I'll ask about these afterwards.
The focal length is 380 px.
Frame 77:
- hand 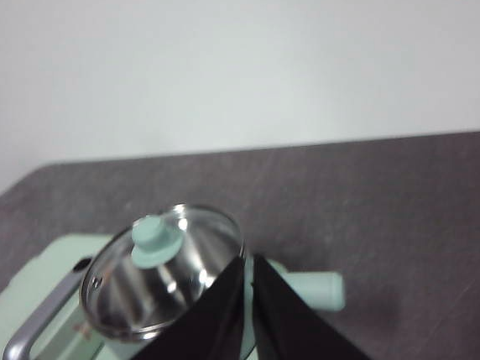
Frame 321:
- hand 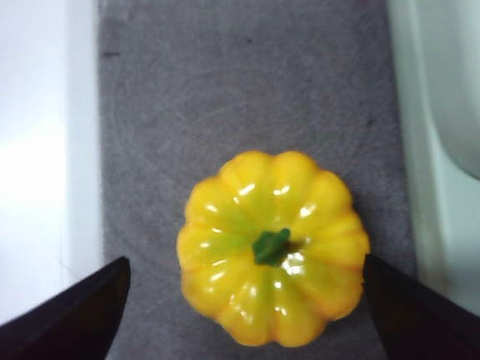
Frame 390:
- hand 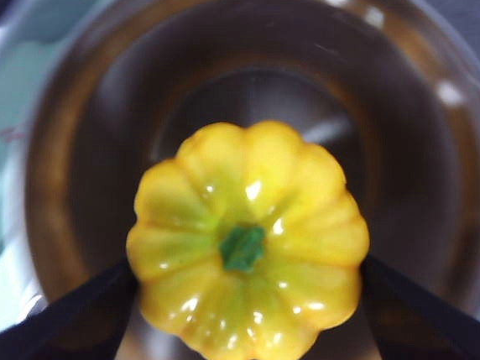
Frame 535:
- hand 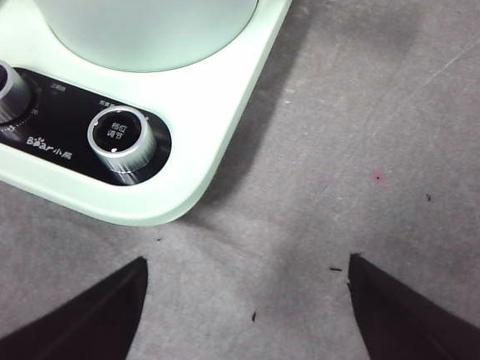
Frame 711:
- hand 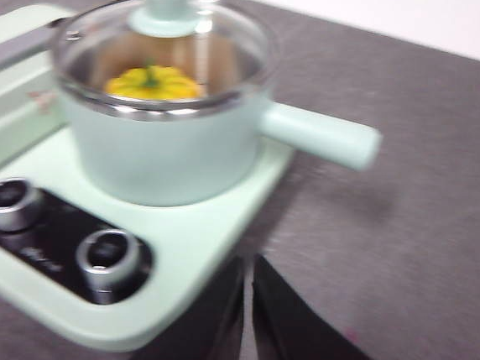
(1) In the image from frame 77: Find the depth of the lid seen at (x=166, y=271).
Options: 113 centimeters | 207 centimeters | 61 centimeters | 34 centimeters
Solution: 34 centimeters
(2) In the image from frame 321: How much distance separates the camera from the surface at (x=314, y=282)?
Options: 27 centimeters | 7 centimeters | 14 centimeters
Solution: 14 centimeters
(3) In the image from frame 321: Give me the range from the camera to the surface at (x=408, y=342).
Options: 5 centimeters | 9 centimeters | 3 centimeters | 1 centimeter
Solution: 9 centimeters
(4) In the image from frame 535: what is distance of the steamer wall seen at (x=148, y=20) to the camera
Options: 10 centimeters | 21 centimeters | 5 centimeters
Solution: 21 centimeters
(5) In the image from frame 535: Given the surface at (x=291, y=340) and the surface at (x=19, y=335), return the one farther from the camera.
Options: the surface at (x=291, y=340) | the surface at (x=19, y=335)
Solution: the surface at (x=291, y=340)
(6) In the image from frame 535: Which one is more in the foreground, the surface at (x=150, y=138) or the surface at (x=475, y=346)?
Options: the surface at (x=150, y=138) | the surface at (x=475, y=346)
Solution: the surface at (x=475, y=346)
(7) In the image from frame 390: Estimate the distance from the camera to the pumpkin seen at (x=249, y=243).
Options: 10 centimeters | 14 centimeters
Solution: 10 centimeters
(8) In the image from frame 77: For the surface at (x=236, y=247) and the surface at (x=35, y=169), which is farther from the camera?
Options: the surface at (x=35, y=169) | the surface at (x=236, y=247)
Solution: the surface at (x=35, y=169)
